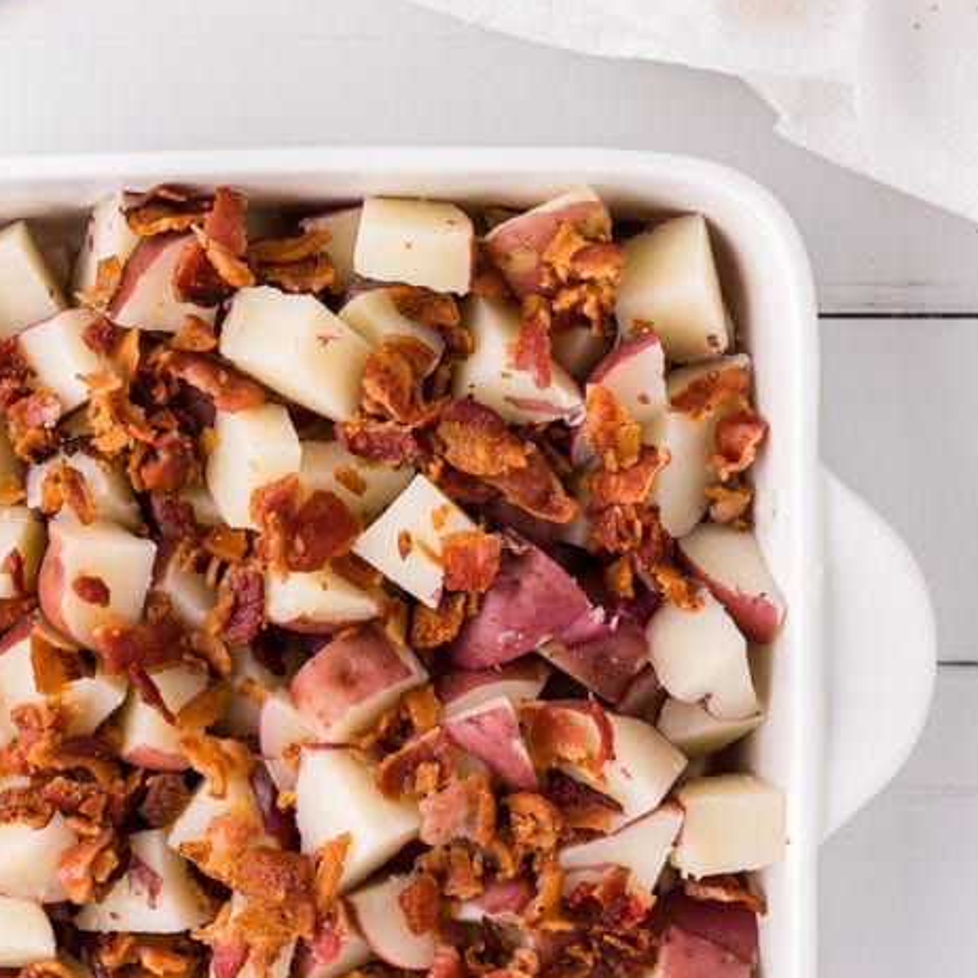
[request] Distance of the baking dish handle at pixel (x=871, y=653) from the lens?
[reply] 652 mm
